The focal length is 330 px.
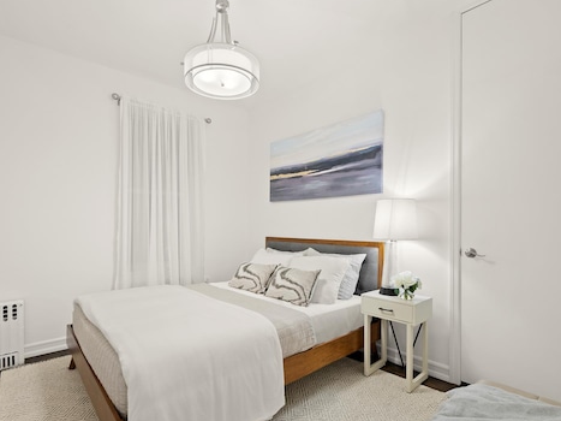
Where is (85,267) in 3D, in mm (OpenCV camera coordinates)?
(-1962, 576, 3197)

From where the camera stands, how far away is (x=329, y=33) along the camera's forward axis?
9.57 feet

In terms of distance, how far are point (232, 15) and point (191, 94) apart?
1.61 metres

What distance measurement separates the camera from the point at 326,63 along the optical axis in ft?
11.1

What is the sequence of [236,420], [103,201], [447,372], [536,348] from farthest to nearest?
[103,201], [447,372], [536,348], [236,420]

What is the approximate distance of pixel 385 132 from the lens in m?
3.05

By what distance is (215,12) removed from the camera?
2606 millimetres

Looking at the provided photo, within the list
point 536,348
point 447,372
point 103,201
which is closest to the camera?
point 536,348

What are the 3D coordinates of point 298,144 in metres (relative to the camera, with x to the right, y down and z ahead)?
(0.20, -0.75, 3.82)

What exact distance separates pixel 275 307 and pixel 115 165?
2.31m

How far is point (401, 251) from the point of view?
2910 mm

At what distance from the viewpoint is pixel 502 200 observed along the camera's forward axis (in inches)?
92.4

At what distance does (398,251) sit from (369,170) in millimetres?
795

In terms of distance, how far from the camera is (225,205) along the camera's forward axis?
432 cm

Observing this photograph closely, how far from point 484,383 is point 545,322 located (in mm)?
954

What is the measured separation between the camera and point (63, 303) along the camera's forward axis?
3053 mm

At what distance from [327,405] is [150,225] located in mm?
2521

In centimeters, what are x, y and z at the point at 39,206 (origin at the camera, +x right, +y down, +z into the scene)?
(-226, -4, 296)

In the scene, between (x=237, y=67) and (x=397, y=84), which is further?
(x=397, y=84)

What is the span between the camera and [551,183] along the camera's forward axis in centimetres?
216

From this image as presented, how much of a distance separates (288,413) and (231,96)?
7.12 ft

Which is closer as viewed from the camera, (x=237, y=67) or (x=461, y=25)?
(x=237, y=67)
